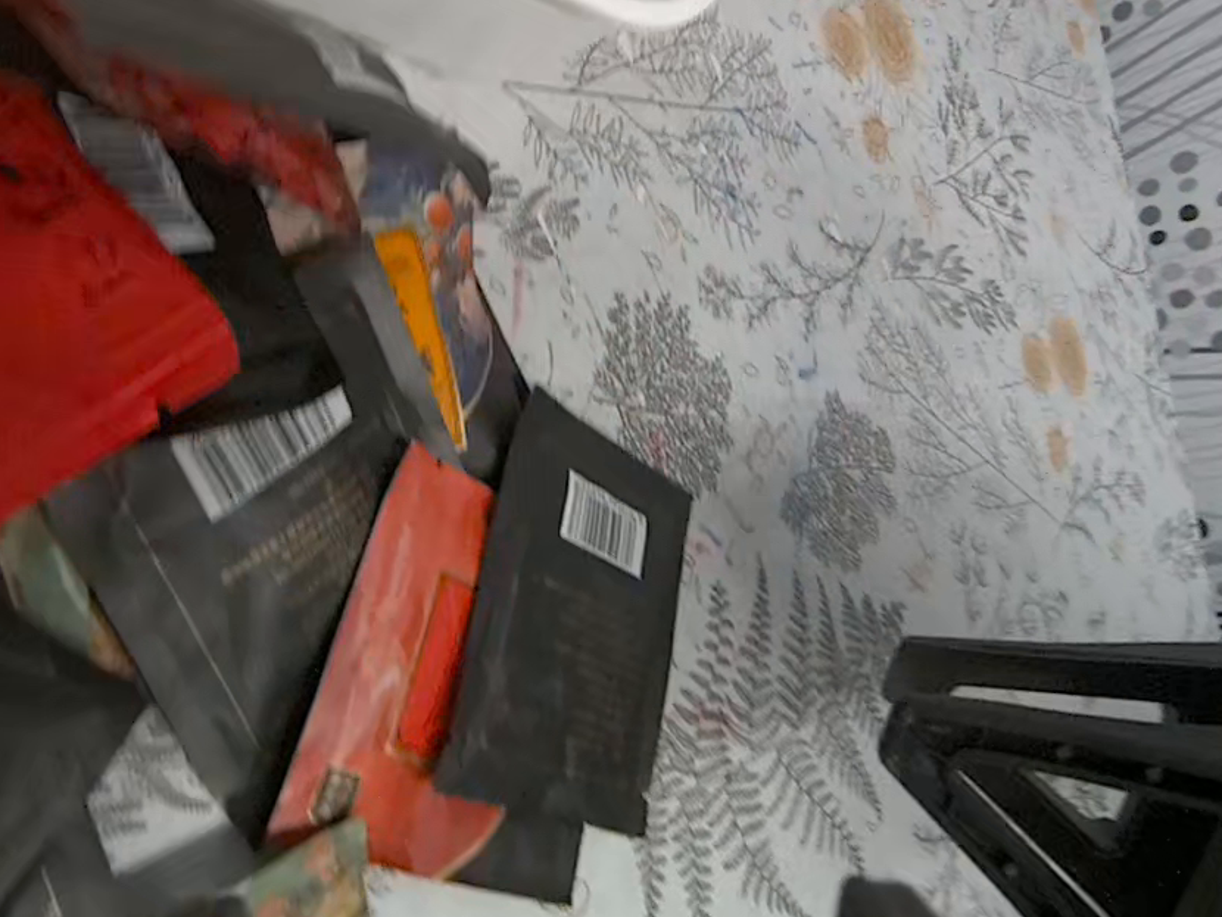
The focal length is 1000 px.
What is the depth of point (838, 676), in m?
0.329
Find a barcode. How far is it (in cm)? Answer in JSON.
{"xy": [240, 457], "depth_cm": 19.0}
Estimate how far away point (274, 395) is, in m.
0.181
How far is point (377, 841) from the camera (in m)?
0.206
